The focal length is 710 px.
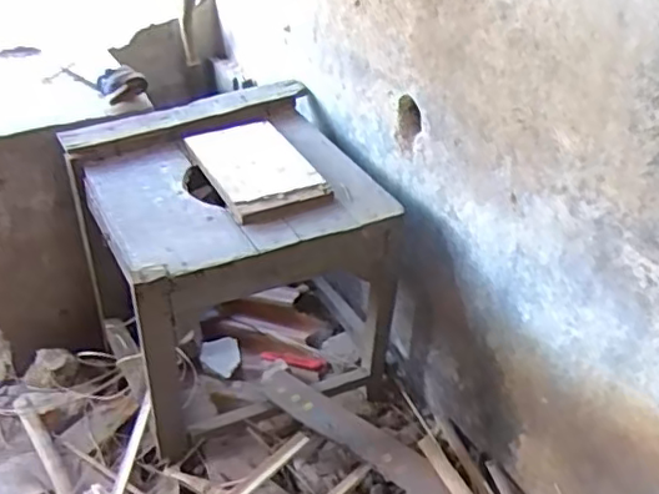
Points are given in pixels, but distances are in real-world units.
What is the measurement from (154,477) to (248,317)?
403 mm

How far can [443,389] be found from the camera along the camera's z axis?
1279 mm

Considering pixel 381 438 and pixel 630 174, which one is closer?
pixel 630 174

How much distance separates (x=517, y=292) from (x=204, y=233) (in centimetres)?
46.0

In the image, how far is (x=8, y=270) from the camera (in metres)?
1.357

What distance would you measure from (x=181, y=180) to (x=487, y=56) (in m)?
0.523

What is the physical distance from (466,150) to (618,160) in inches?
10.30

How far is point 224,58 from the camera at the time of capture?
163.5cm

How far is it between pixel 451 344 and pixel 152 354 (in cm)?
48.5

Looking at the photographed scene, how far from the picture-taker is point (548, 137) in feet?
2.834

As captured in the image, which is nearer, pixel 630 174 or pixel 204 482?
pixel 630 174

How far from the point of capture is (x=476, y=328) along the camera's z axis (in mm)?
1128

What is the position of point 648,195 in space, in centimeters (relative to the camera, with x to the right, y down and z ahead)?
(34.4, -5.6, 76.3)

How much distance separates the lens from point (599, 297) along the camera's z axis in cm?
88.0

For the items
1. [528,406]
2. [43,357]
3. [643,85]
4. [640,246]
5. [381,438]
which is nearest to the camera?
[643,85]

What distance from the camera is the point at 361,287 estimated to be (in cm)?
156.3

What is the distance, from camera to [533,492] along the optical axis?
1.125 m

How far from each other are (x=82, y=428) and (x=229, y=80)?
77.2 centimetres

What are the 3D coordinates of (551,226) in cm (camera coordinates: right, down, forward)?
(28.5, -2.6, 91.3)

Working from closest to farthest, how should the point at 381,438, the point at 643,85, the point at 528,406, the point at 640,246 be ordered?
the point at 643,85 → the point at 640,246 → the point at 528,406 → the point at 381,438

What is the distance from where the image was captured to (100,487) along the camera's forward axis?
3.629 ft

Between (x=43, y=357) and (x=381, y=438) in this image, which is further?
(x=43, y=357)

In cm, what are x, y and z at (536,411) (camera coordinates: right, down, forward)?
(31.2, 24.8, 107.1)
